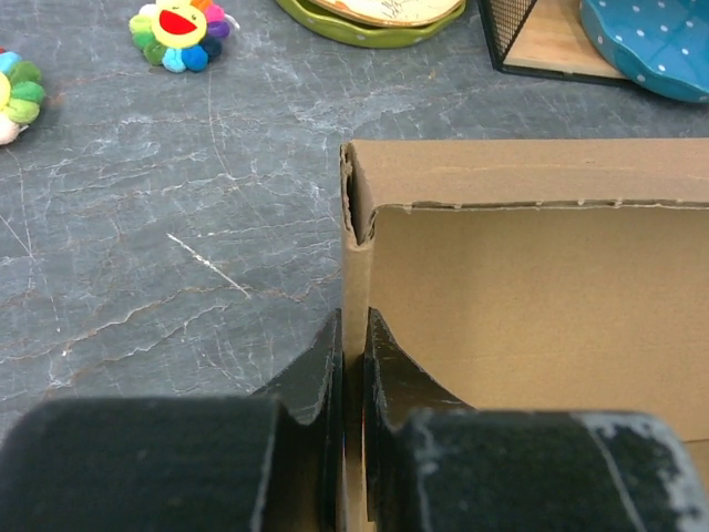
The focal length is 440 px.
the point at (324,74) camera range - 350mm
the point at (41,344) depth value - 233mm
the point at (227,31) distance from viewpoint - 331mm
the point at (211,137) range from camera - 307mm
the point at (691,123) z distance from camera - 403mm
